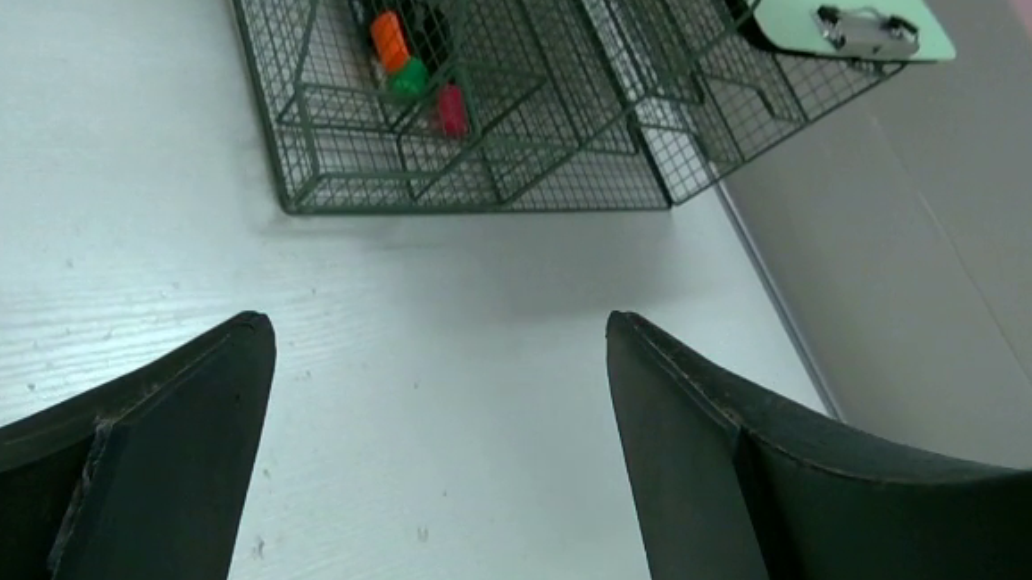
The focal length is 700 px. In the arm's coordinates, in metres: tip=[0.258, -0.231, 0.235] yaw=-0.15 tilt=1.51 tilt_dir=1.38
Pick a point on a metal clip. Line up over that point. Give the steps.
Metal clip: at (872, 34)
Spot straight below the gripper: (167, 534)
Error right in the picture: about 0.292 m
Error up in the picture: about 0.276 m
Picture right, in the arm's axes = (cos(yaw), sin(yaw)) = (cos(-0.15), sin(-0.15)) = (0.989, -0.149)
Picture up, in the arm's axes = (-sin(yaw), cos(yaw)) = (0.149, 0.989)
Move = error right * picture right + error up * picture up = 0.292 * (0.989, -0.149) + 0.276 * (0.149, 0.989) = (0.330, 0.229) m
Target = tip + move = (0.258, -0.231) + (0.330, 0.229) = (0.588, -0.002) m
Distance to move = sqrt(0.330^2 + 0.229^2) = 0.402 m
Lined up before the move (within 0.02 m)? 0.402 >= 0.02, so no
